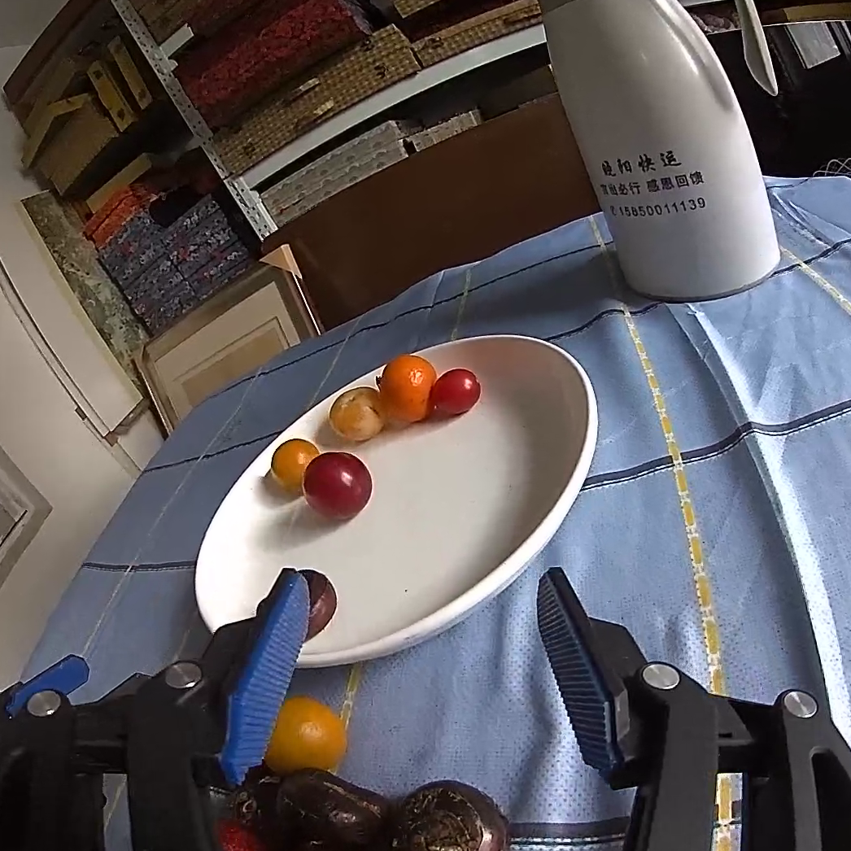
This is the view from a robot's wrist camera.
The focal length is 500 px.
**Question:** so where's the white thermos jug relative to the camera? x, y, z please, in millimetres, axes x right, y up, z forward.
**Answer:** 145, 226, 240

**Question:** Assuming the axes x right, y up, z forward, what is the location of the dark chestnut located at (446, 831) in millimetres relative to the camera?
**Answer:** 6, -116, 120

